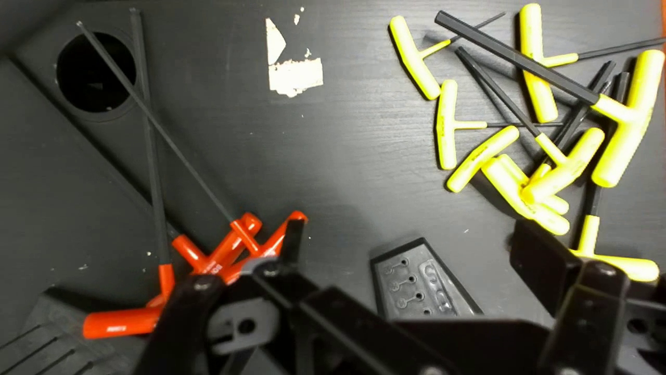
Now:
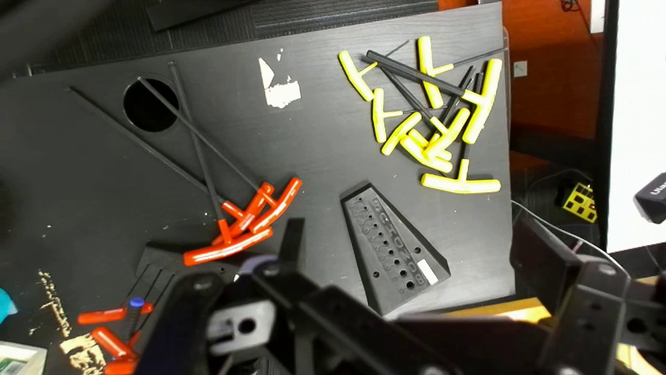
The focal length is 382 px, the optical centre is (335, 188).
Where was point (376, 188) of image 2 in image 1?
[432, 247]
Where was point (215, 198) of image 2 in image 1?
[161, 227]
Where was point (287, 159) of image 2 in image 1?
[290, 180]
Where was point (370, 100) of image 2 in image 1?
[435, 98]
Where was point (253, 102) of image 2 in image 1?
[249, 83]
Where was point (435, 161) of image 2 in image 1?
[541, 211]
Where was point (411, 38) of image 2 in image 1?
[508, 10]
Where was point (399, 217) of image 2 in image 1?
[470, 305]
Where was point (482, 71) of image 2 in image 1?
[627, 70]
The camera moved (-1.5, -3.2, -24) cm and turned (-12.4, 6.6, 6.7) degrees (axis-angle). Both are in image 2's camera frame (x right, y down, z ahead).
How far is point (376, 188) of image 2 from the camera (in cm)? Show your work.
Same point in image 1: (432, 247)
Lens distortion: small
Without the rotation = (432, 247) rotated by (12.4, -6.6, -6.7) degrees = (387, 155)
Parallax in y = 155 − 188 = -33 px
Pixels from centre = 155 − 188 = -33 px
Depth = (focal length × move down − pixels from centre × move ahead) ÷ parallax = (382 × (-3.2) − (-33) × (-24)) ÷ (-33) = (-1222.4 − 792) ÷ (-33) = -2014.4 ÷ (-33) = 61.0 cm
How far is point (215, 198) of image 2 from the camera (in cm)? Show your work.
Same point in image 1: (161, 227)
Lens distortion: small
Without the rotation = (161, 227) rotated by (12.4, -6.6, -6.7) degrees = (107, 168)
Parallax in x = 107 − 215 = -108 px
Pixels from centre = 107 − 335 = -228 px
Depth = (focal length × move right − pixels from centre × move ahead) ÷ parallax = (382 × (-1.5) − (-228) × (-24)) ÷ (-108) = (-573 − 5472) ÷ (-108) = -6045 ÷ (-108) = 56.0 cm
